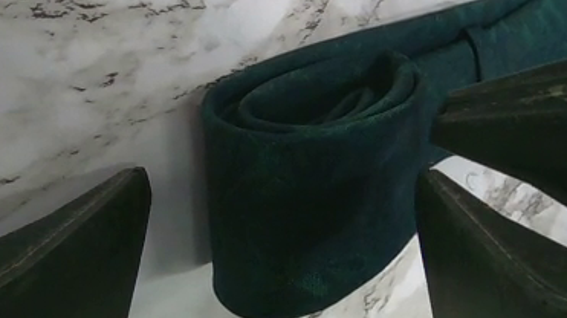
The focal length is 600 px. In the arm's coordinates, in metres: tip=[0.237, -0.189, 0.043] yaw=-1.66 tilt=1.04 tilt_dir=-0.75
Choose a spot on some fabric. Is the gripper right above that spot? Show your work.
Fabric: at (318, 150)
Where the gripper would land: (277, 183)
Gap right in the picture ≈ 0.003 m
Gap up in the picture ≈ 0.009 m
Picture right, in the arm's axes = (cos(yaw), sin(yaw)) = (cos(-1.66), sin(-1.66)) = (-0.089, -0.996)
Picture up, in the arm's axes = (-sin(yaw), cos(yaw)) = (0.996, -0.089)
Move = gap right × picture right + gap up × picture up = 0.003 × (-0.089, -0.996) + 0.009 × (0.996, -0.089) = (0.009, -0.004) m
New position = tip + move = (0.237, -0.189) + (0.009, -0.004) = (0.246, -0.193) m
Distance to move = √(0.009² + (-0.004)²) = 0.010 m
Lined up (within 0.02 m)? 0.010 < 0.02, so yes
